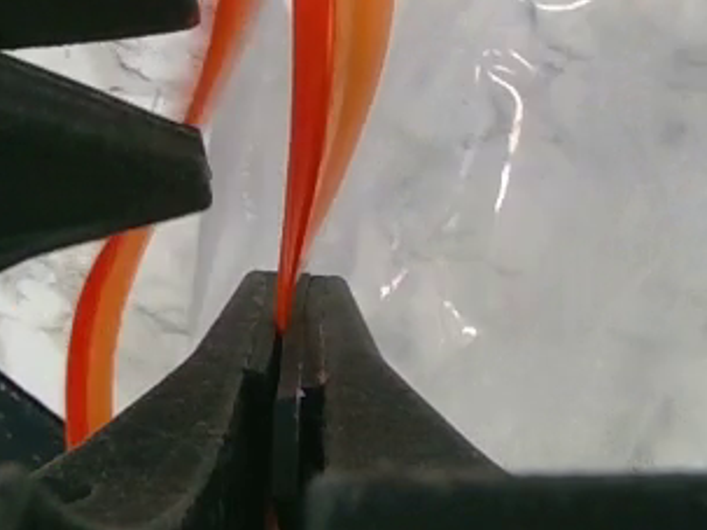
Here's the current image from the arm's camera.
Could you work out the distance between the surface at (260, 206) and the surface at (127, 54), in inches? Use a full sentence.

The surface at (260, 206) and the surface at (127, 54) sit about 4 inches from each other.

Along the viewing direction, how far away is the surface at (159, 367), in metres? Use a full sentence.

The surface at (159, 367) is at a depth of 0.43 metres.

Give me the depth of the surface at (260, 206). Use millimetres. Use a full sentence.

Measured from the camera, the surface at (260, 206) is 397 millimetres away.

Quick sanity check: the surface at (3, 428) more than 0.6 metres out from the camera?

no

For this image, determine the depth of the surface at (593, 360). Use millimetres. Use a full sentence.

The estimated depth of the surface at (593, 360) from the camera is 343 millimetres.

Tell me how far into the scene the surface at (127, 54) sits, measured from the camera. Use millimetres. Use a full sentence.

The surface at (127, 54) has a depth from the camera of 417 millimetres.

